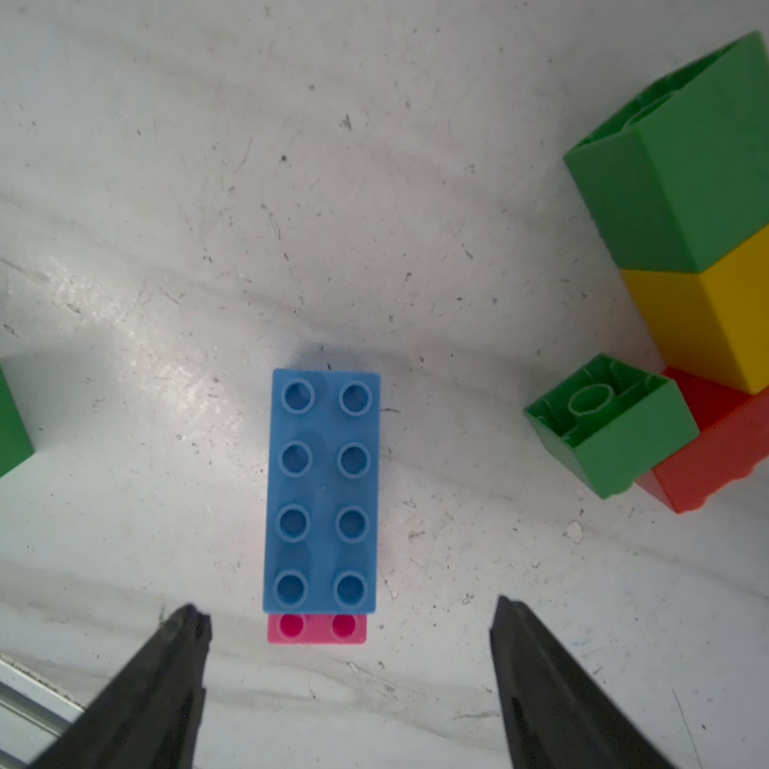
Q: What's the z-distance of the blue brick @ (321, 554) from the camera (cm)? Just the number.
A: 11.9
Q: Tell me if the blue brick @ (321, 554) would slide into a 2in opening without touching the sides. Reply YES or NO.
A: YES
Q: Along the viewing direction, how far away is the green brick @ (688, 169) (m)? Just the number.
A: 0.103
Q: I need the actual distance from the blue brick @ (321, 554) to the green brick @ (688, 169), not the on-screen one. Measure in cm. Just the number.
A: 12.9
